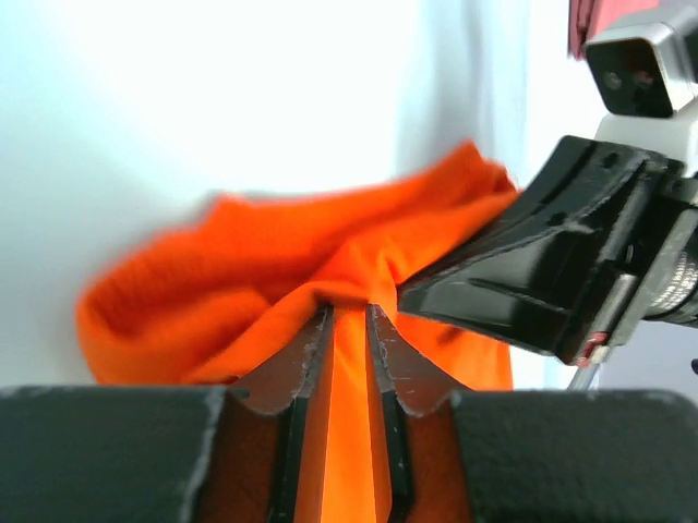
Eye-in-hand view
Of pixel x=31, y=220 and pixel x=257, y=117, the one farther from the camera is pixel x=257, y=117.
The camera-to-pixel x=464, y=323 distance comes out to 20 cm.
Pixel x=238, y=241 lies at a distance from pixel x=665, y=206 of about 18 cm.
